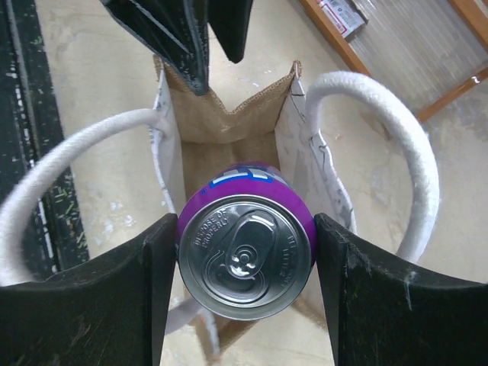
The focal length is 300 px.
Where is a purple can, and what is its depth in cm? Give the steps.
Position in the image: (248, 234)
Edges: (200, 189), (291, 302)
Size in the image = √((291 - 200)² + (302 - 189)²) = 145 px
Actual size ≈ 6.1 cm
Distance from the camera = focal length × actual size / size in the image = 300 × 6.1 / 145 = 12.6 cm
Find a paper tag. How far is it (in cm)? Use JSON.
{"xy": [339, 11], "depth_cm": 36.7}
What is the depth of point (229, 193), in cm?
12.2
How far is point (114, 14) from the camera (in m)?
0.176
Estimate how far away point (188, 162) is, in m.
0.361
